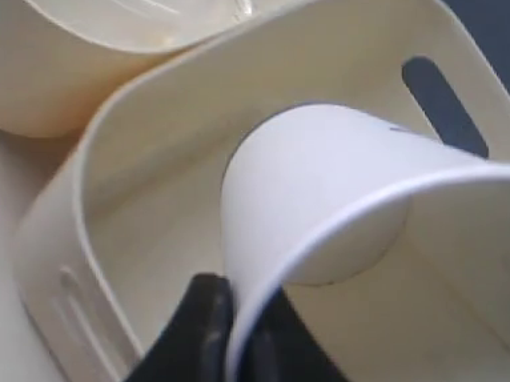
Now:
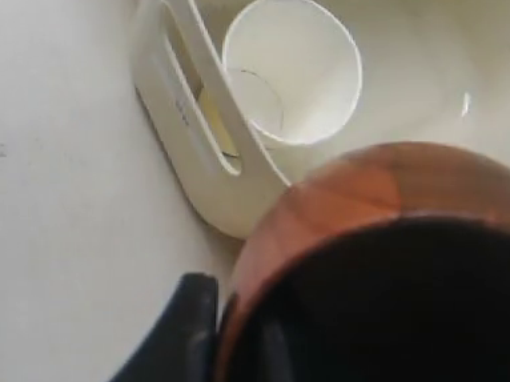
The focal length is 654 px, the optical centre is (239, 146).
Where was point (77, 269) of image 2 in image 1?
out of view
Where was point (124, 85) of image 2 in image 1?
[12, 301]
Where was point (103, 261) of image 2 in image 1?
out of view
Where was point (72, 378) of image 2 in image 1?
out of view
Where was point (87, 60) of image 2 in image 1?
out of view
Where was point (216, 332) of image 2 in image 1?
on the gripper
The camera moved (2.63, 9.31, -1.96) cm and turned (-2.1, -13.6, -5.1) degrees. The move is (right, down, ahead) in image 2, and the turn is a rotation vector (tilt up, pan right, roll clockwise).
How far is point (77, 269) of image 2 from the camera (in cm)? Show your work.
In image 1: out of view, so can't triangulate
Depth ≈ 34.2 cm
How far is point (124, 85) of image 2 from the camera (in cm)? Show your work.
In image 1: (12, 301)
Lens distortion: small
Without the rotation = (12, 301) rotated by (2.1, 13.6, 5.1) degrees = (166, 256)
Shift in y = 256 - 85 = 171 px
Pixels from centre = 256 - 146 = 110 px
Depth = (focal length * move down - pixels from centre * move ahead) / shift = (654 * 9.31 - 110 * (-1.96)) / 171 = (6088.74 - (-215.6)) / 171 = 6304.34 / 171 = 36.9 cm
